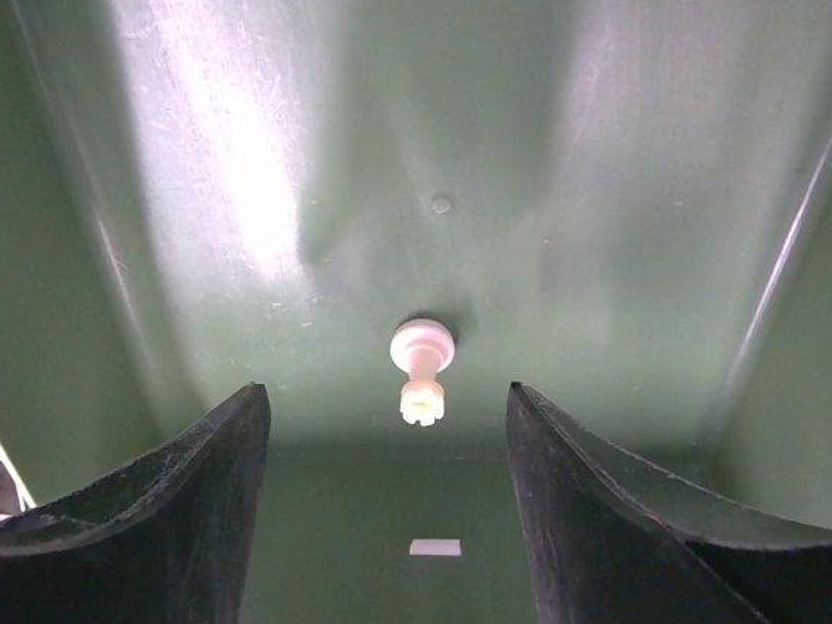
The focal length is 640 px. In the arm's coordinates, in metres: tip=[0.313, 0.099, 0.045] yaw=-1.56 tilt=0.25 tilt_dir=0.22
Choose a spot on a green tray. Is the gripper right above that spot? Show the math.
Green tray: pixel (598, 147)
Going straight down, the gripper lands at: (392, 318)
Gap right in the picture ≈ 0.048 m
Gap up in the picture ≈ 0.049 m
Picture right, in the arm's axes = (cos(yaw), sin(yaw)) = (cos(-1.56), sin(-1.56)) = (0.011, -1.000)
Picture up, in the arm's axes = (-sin(yaw), cos(yaw)) = (1.000, 0.011)
Move = gap right * picture right + gap up * picture up = 0.048 * (0.011, -1.000) + 0.049 * (1.000, 0.011) = (0.050, -0.047) m
Target = tip + move = (0.313, 0.099) + (0.050, -0.047) = (0.363, 0.052) m
Length of the move = sqrt(0.050^2 + (-0.047)^2) = 0.069 m
Lined up (within 0.02 m)? 0.069 >= 0.02, so no
